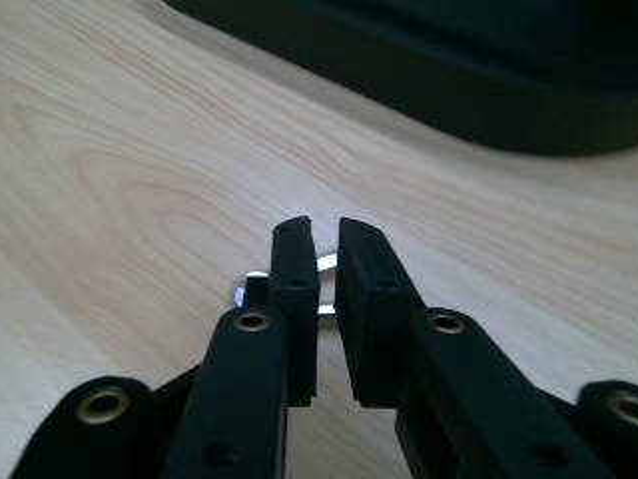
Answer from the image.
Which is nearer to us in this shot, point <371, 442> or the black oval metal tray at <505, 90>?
It looks like point <371, 442> is nearer.
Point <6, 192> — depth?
Estimated at 15.9 cm.
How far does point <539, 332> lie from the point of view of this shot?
Close to 13.1 cm.
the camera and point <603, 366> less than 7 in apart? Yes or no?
Yes
